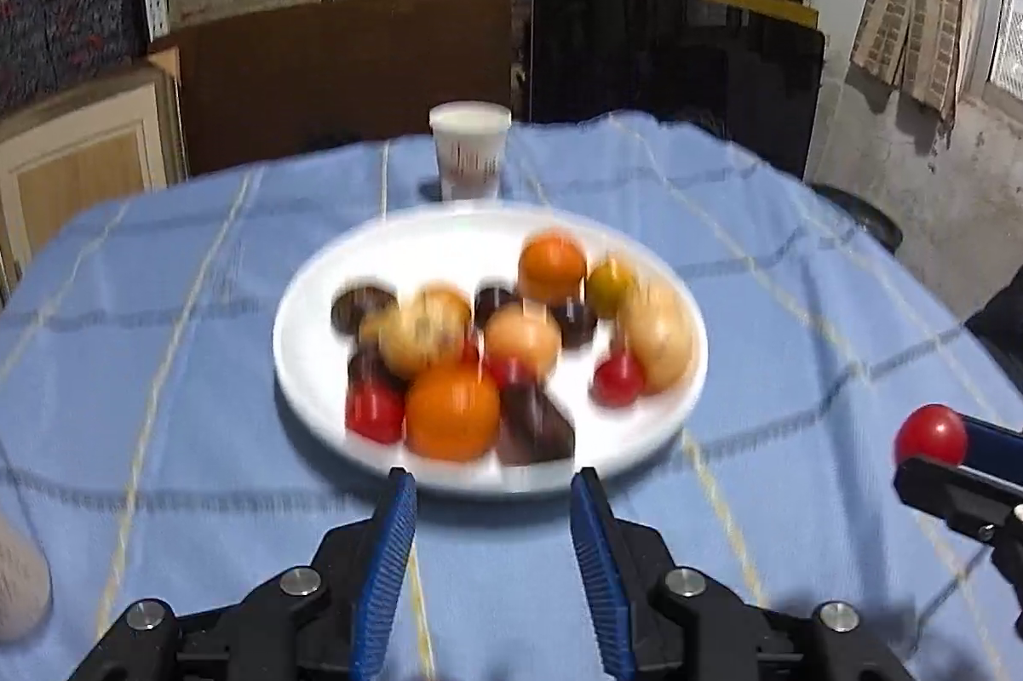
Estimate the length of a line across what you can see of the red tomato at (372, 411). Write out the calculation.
Real span: about 2.8 cm
Opposite edges: (346, 410), (404, 414)
Span in the image = sqrt((404 - 346)^2 + (414 - 410)^2) = 58 px
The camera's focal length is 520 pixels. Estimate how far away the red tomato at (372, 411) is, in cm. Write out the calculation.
Distance from the camera = focal length * real span / span in the image = 520 * 2.8 / 58 = 25.1 cm
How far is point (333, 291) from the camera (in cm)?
33.1
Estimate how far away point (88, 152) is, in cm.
91.9
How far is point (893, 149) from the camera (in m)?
1.154
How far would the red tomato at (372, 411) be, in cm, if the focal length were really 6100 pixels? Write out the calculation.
Distance from the camera = focal length * real span / span in the image = 6100 * 2.8 / 58 = 294.5 cm
